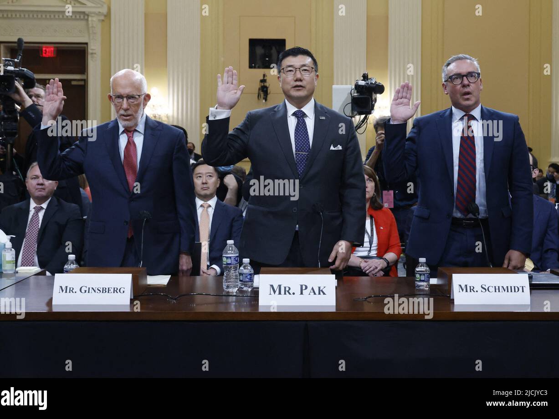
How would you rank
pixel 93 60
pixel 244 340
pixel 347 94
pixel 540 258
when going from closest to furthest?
pixel 244 340, pixel 540 258, pixel 347 94, pixel 93 60

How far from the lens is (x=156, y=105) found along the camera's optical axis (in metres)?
10.2

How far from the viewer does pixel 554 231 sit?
152 inches

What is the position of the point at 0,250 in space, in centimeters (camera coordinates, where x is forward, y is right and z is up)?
(265, -117, -17)

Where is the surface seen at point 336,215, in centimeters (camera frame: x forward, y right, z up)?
(250, 22, -2)

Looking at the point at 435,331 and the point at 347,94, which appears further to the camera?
the point at 347,94

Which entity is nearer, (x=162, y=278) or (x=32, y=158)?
(x=162, y=278)

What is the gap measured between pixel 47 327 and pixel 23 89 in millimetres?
2072

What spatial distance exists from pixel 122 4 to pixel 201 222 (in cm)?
765

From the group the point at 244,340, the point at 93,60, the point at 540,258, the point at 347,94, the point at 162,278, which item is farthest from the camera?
the point at 93,60

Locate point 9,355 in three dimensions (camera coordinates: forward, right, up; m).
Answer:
(1.79, -0.76, -0.41)

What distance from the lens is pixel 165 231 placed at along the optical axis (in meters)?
2.70

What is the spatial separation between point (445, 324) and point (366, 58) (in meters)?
9.25

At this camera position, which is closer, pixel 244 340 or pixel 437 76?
pixel 244 340

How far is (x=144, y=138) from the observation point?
2714 mm

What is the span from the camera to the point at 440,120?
2.67 metres

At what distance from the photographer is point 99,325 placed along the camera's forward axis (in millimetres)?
1799

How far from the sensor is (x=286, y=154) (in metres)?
2.48

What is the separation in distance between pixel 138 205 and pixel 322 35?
848cm

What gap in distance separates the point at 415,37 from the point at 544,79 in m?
2.36

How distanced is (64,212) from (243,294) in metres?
2.00

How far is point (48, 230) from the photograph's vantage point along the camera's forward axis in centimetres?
368

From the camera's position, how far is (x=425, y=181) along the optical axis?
2.66 m
